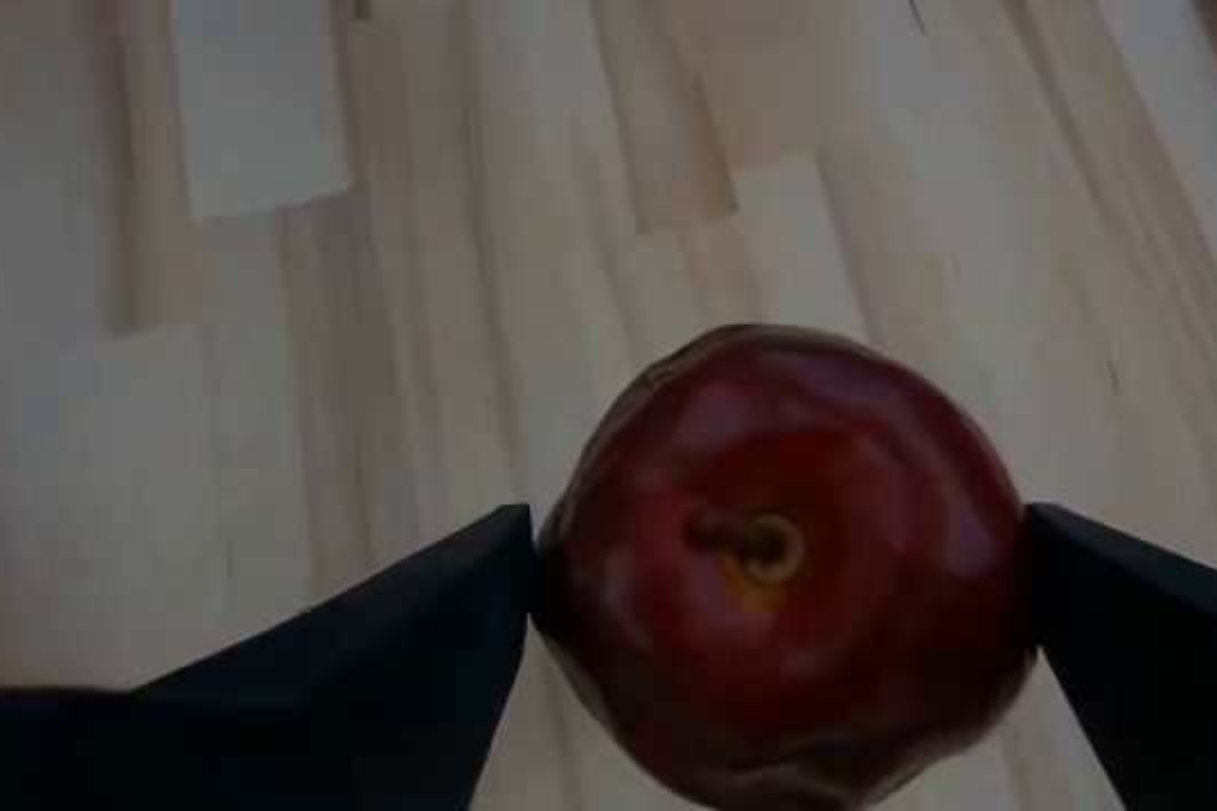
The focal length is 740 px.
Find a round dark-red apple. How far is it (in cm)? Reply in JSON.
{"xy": [785, 609], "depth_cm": 8.4}
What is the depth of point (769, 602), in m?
0.084
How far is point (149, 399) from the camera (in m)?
0.176
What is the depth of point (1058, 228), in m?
0.186
